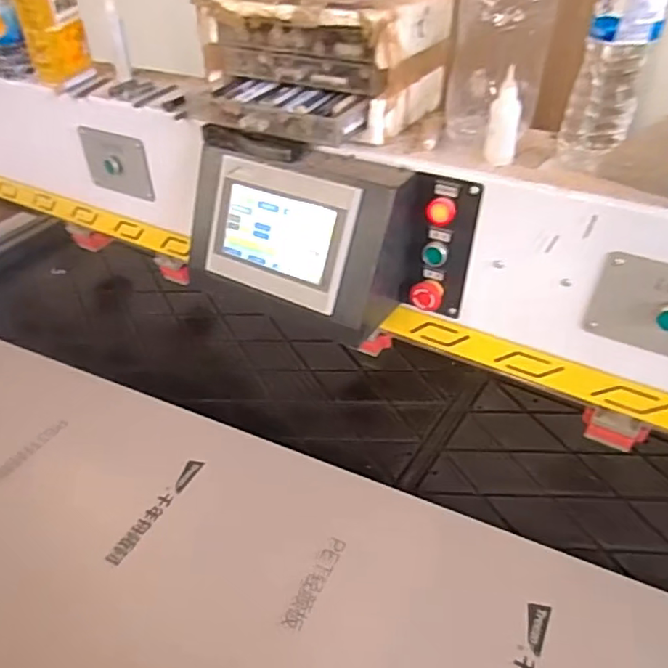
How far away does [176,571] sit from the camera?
29.64 inches

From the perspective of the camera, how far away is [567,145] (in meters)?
0.695

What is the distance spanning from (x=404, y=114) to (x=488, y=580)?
0.602 metres

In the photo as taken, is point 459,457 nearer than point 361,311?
No

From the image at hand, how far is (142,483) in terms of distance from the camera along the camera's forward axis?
0.874 metres

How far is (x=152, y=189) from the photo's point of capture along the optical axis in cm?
97.2

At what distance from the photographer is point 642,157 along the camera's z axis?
61.7 centimetres

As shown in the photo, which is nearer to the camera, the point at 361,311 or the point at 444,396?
the point at 361,311

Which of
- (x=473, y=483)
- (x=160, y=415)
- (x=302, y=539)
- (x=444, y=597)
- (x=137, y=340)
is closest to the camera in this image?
(x=444, y=597)

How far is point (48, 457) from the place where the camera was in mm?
916

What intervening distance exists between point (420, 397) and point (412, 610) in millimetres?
438

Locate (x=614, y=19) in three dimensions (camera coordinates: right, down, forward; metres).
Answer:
(0.252, -0.280, 0.602)

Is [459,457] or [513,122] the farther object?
[459,457]

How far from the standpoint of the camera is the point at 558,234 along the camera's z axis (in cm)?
66.0

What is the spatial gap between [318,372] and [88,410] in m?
0.440

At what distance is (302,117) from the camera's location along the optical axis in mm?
706

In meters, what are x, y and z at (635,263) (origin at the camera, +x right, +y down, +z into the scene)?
(0.300, -0.066, 0.631)

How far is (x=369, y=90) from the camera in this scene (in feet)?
2.353

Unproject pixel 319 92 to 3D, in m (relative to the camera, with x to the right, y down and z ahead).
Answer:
(-0.021, -0.287, 0.751)

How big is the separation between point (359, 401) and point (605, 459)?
414mm

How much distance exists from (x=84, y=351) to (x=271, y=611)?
2.405ft

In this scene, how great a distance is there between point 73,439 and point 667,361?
87.4cm

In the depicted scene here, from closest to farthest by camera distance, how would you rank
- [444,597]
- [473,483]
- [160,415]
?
[444,597] → [473,483] → [160,415]
